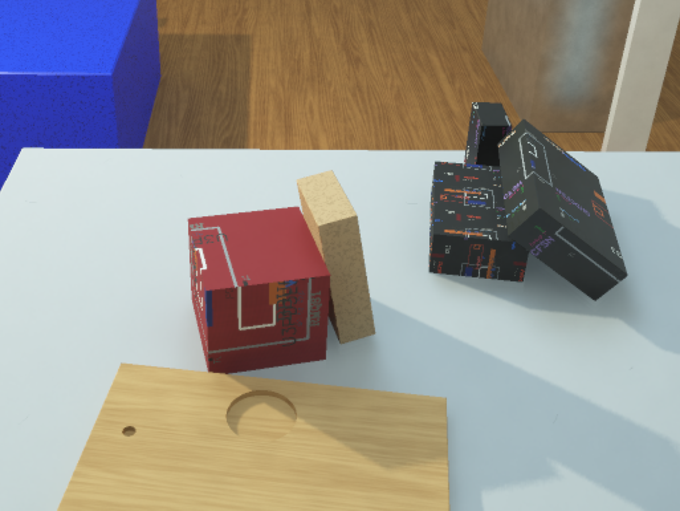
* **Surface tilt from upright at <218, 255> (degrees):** 90
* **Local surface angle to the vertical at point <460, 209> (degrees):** 90
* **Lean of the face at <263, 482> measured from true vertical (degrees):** 90
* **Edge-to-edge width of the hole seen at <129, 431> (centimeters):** 0.7
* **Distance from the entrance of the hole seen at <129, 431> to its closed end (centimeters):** 0.3
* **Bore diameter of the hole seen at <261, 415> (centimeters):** 3.8
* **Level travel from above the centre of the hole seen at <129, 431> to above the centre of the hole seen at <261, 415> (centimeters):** 7.0
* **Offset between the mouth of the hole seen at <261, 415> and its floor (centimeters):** 0.4
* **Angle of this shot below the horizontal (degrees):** 35
